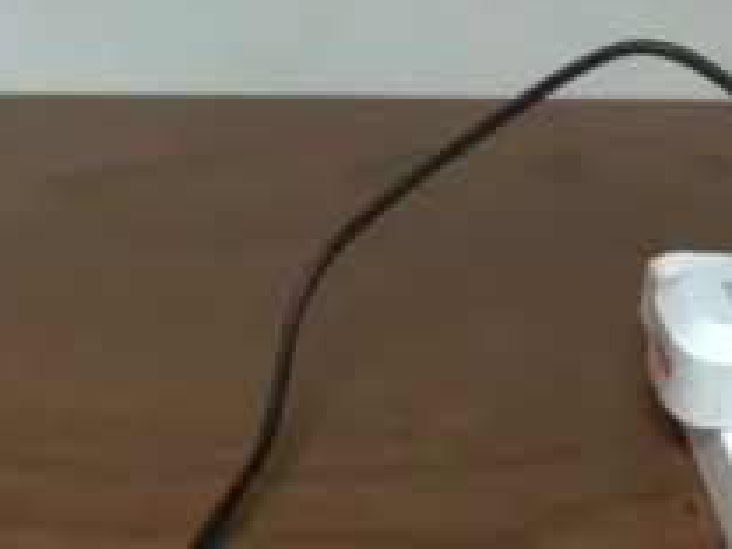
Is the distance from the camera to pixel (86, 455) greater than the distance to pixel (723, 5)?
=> no
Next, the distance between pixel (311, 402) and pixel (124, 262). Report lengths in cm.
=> 12.2
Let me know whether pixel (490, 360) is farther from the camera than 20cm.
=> yes
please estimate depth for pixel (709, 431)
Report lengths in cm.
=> 35.1
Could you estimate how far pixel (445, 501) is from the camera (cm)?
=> 35.0
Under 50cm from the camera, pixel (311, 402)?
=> yes
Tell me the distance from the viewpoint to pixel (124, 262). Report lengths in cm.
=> 47.1
